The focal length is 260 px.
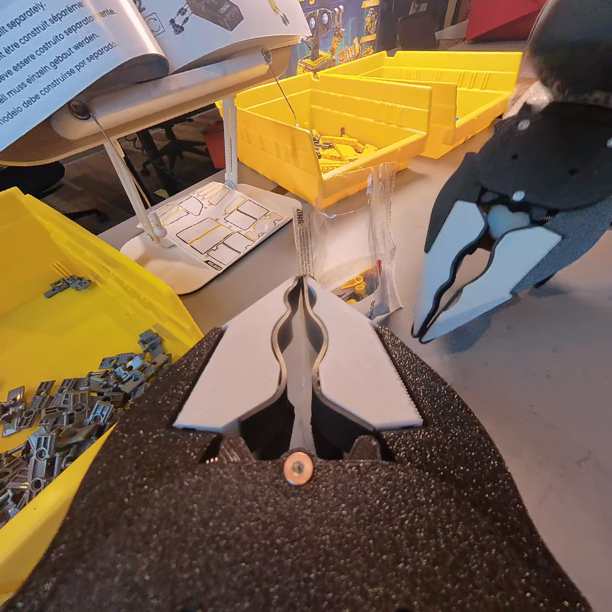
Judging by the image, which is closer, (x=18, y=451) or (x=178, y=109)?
(x=18, y=451)

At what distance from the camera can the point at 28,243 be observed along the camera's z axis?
27.5 cm

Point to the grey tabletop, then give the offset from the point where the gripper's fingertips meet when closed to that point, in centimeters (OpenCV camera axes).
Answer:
(496, 397), offset (13.8, 8.1, 3.4)

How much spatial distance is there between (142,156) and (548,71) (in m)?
3.05

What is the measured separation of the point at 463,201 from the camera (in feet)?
0.58

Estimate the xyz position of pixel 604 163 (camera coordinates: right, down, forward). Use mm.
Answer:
(159, -76, 137)

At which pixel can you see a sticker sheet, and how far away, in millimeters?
(222, 228), 341 millimeters

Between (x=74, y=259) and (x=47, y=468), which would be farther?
(x=74, y=259)

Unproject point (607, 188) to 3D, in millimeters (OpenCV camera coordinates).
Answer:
(160, -62, 136)

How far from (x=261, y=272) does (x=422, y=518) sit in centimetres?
27.4

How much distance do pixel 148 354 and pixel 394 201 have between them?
0.36 meters

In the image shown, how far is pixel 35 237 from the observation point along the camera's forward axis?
0.28 meters

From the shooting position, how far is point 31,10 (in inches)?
5.63

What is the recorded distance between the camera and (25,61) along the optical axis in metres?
0.14

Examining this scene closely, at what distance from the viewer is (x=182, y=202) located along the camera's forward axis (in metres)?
0.37

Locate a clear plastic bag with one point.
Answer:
(351, 251)

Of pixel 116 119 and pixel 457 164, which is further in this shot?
pixel 457 164

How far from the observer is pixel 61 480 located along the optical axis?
0.435 feet

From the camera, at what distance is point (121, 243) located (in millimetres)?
366

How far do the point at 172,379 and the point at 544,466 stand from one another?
0.714 ft
